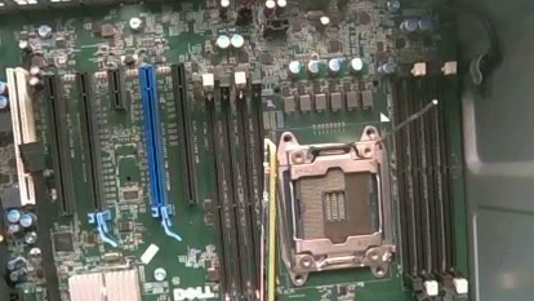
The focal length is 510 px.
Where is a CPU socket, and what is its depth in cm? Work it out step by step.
Pixel: (336, 185)
Opposite edges: (331, 143), (339, 268)
Span in pixels = sqrt((339 - 331)**2 + (268 - 143)**2) = 125 px
Real span ~ 8.5 cm
Distance from the camera = focal length * real span / span in pixels = 510 * 8.5 / 125 = 34.7 cm
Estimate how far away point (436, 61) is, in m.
0.329
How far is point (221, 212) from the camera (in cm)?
34.2
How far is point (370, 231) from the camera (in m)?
0.347
